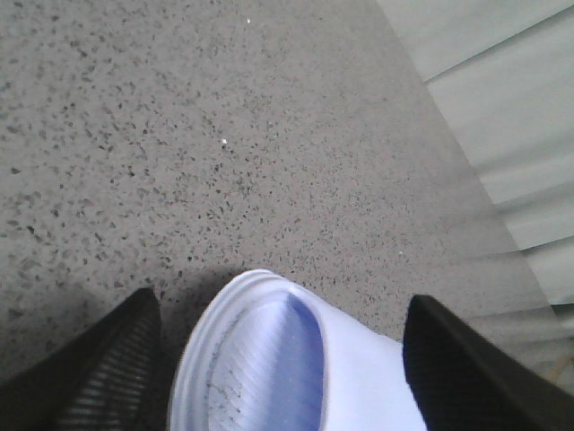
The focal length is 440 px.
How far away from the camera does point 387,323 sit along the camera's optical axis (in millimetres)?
302

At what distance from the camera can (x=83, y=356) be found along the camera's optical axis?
3.13 inches

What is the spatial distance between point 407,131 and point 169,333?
0.364m

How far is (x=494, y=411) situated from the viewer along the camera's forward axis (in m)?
0.074

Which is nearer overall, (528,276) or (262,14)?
(262,14)

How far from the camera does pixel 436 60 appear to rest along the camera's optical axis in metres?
0.565

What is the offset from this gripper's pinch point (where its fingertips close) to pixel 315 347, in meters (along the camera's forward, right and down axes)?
(0.066, 0.012, 0.029)

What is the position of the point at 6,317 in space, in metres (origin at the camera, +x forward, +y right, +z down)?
(0.123, -0.077, 0.033)

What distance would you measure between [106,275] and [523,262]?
2.533 ft

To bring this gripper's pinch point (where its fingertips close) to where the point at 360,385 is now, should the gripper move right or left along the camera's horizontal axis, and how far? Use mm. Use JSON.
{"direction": "right", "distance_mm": 28}

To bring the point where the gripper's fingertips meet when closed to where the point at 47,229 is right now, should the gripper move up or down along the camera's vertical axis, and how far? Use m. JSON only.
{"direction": "up", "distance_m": 0.023}

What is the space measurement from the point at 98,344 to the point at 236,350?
0.080 meters

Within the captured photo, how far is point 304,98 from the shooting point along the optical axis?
0.984 feet

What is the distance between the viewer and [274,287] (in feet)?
0.583

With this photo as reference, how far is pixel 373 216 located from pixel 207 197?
169 mm

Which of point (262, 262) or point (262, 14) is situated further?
point (262, 14)

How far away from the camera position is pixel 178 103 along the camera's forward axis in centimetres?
20.2

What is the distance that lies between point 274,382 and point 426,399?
84 millimetres

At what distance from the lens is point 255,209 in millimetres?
224

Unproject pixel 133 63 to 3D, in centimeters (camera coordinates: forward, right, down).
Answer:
(18.7, -6.5, -5.6)

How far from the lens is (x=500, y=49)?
1.771 ft

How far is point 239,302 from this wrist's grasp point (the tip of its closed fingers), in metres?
0.043

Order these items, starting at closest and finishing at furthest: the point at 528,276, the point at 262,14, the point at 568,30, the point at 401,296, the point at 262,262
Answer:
the point at 262,262
the point at 262,14
the point at 401,296
the point at 568,30
the point at 528,276

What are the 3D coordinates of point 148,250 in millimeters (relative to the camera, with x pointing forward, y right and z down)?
(166, -52, 20)

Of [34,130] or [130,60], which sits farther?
[130,60]

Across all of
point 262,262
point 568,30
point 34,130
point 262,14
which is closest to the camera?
point 34,130

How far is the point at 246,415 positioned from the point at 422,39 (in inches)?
20.20
